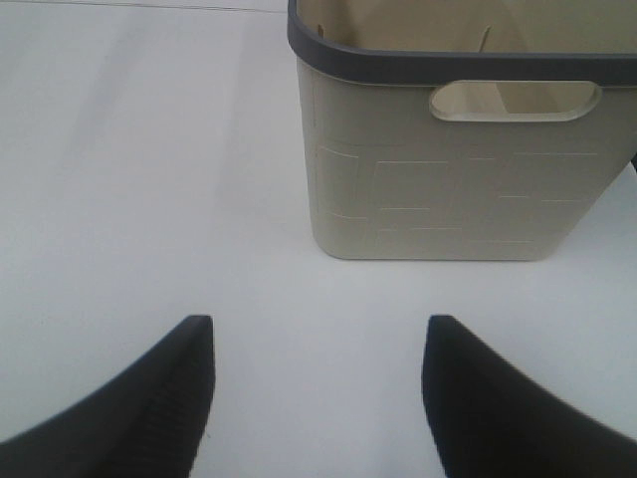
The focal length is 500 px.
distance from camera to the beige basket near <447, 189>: 29.7 cm.
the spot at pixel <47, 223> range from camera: 38.7 cm.
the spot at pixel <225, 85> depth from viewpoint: 50.4 cm.
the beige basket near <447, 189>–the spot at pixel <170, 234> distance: 21.0 cm.
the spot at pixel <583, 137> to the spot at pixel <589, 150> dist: 1.2 cm.
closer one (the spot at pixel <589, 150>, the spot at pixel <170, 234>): The spot at pixel <589, 150>.
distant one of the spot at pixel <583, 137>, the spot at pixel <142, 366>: The spot at pixel <583, 137>.
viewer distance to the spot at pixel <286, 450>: 28.7 cm.
